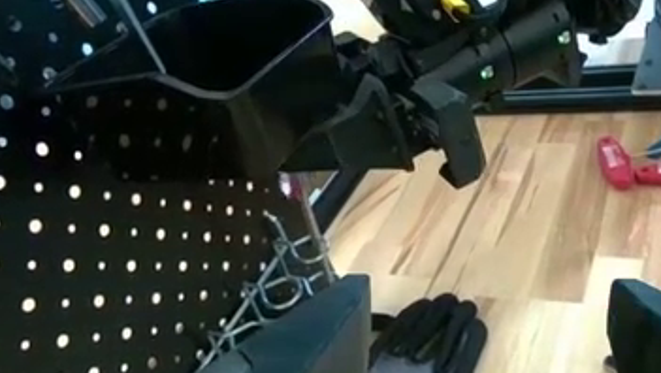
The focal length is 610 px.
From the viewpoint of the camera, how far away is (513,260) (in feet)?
1.668

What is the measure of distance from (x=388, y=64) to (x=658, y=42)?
451mm

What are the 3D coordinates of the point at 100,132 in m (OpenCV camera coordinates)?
(-0.104, -0.025, 0.302)

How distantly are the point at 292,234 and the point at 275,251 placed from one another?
0.020 m

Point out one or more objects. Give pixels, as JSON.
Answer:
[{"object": "black bin", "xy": [243, 64]}]

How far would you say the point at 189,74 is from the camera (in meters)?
0.347

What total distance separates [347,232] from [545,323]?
9.56 inches

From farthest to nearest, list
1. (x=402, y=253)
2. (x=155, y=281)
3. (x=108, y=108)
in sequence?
1. (x=402, y=253)
2. (x=155, y=281)
3. (x=108, y=108)

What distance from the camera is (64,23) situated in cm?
31.3

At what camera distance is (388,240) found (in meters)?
0.593

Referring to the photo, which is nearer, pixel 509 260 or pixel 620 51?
pixel 509 260

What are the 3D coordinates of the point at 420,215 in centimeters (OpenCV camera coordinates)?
(9.2, 2.9, 60.5)

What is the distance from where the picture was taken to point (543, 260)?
0.495 meters

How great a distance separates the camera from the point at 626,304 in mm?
90

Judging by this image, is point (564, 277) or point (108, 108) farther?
point (564, 277)

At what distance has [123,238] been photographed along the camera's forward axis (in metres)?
0.345

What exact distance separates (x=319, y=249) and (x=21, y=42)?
9.55 inches

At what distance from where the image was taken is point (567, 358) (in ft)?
1.346
